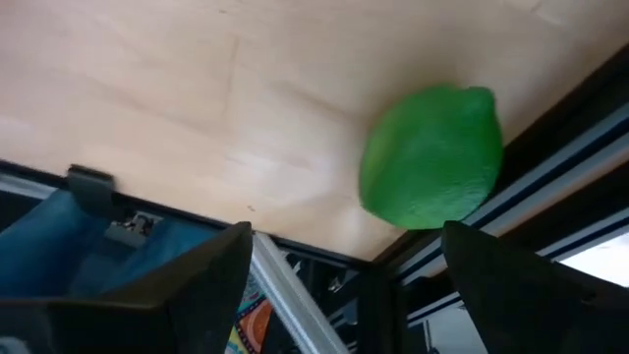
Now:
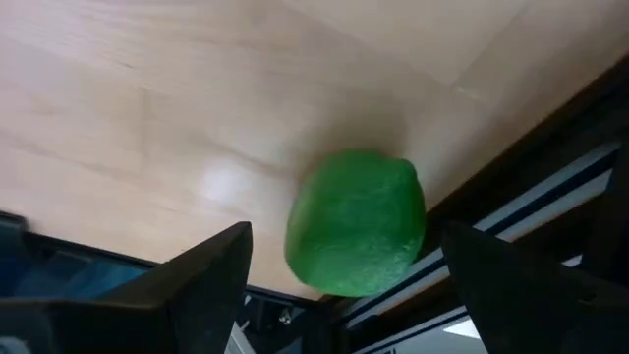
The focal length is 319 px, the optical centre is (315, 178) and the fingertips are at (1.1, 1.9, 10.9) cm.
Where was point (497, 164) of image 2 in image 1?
[577, 94]
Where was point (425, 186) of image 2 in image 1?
[502, 118]
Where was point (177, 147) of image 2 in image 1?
[257, 95]
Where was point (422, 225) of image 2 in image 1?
[498, 158]
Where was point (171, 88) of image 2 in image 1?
[259, 34]
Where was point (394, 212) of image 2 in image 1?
[470, 144]
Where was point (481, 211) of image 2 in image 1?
[559, 143]
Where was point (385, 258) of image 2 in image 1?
[462, 188]
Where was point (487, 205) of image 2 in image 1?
[567, 134]
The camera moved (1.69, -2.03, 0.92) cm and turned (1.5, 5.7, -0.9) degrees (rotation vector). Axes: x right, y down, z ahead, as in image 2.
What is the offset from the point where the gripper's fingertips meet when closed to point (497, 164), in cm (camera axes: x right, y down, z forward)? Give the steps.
Same point in image 1: (577, 94)
Lens distortion: small
Corrected for the turn = (577, 94) rotated by (-1.5, -5.7, 0.9) degrees = (527, 112)
Shift in y = 112 - 164 = -52 px
Pixels from centre = 112 - 178 = -66 px
Depth = (focal length * move down - pixels from centre * move ahead) / shift = (319 * (-2.03) - (-66) * 0.92) / (-52) = (-647.57 - (-60.72)) / (-52) = -586.85 / (-52) = 11.3 cm
Right of the camera = (x - centre x) * depth / focal length = (497 - 315) * 11.3 / 319 = 6.4 cm
Down from the camera = (y - centre y) * depth / focal length = (164 - 178) * 11.3 / 319 = -0.5 cm
Offset = (right, down, depth) - fingertips = (6.4, -0.5, 11.3) - (1.1, 1.9, 10.9) = (5.3, -2.4, 0.4) cm
Between the fingers? no
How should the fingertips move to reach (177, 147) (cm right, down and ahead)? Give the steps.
Same point in image 1: (257, 95)
Lens distortion: small
Corrected for the turn = (257, 95) rotated by (-1.5, -5.7, 0.9) degrees = (225, 101)
Shift in x = 225 - 177 = 48 px
Pixels from centre = 225 - 315 = -90 px
Depth = (focal length * move right - pixels from centre * move ahead) / shift = (319 * 1.69 - (-90) * 0.92) / 48 = (539.11 - (-82.8)) / 48 = 621.91 / 48 = 13.0 cm
Right of the camera = (x - centre x) * depth / focal length = (177 - 315) * 13.0 / 319 = -5.6 cm
Down from the camera = (y - centre y) * depth / focal length = (147 - 178) * 13.0 / 319 = -1.3 cm
Offset = (right, down, depth) - fingertips = (-5.6, -1.3, 13.0) - (1.1, 1.9, 10.9) = (-6.7, -3.2, 2.1) cm
Between the fingers? no
